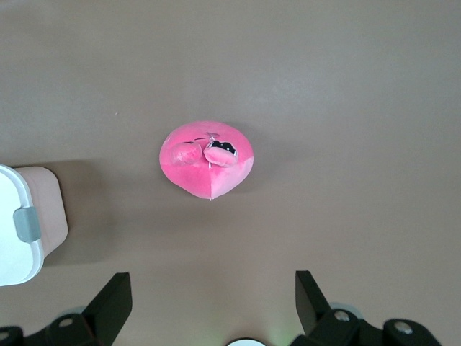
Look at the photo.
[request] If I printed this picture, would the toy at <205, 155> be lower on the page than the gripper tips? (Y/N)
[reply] N
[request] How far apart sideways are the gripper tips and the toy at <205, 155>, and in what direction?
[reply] 3.1 centimeters to the left
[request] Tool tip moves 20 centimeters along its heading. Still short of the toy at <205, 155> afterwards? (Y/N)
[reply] Y
